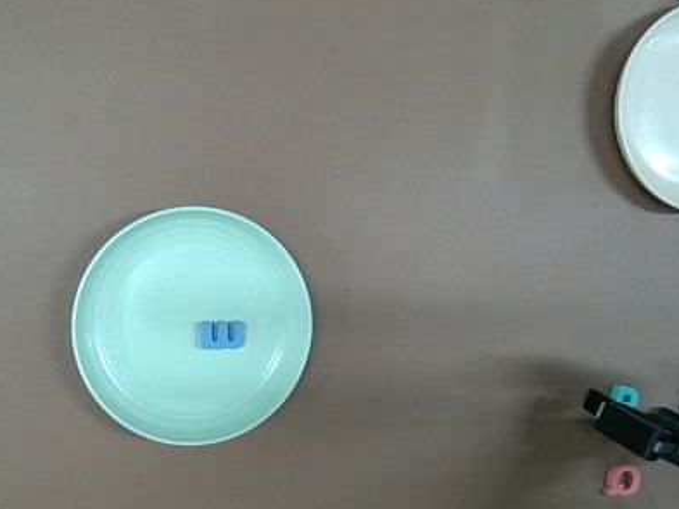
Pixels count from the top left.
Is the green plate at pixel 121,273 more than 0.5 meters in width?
No.
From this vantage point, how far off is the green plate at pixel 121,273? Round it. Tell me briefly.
0.55 meters from the camera.
